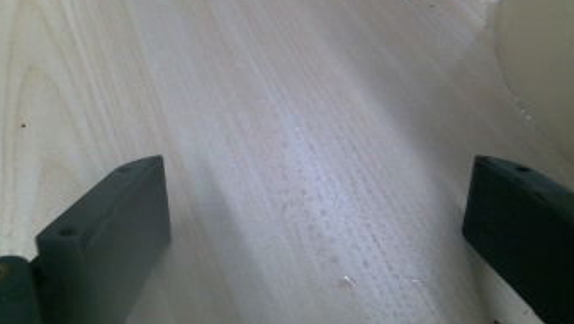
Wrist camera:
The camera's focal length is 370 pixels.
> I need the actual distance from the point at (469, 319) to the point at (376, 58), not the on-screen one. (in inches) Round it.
3 inches
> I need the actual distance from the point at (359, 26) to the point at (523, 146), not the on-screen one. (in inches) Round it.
3 inches
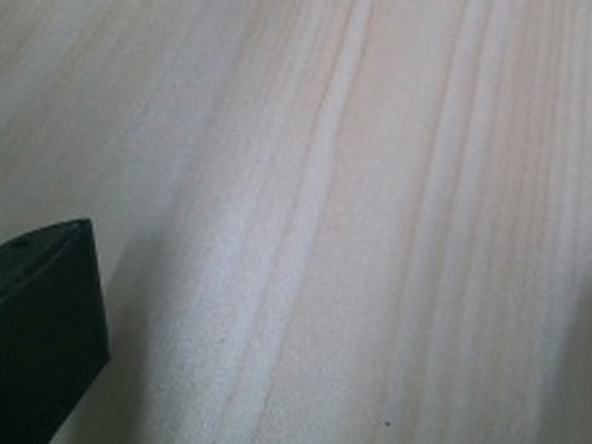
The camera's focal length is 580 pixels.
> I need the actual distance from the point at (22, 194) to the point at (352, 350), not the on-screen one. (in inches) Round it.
3 inches
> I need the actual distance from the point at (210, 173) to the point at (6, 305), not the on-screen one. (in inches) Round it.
2 inches
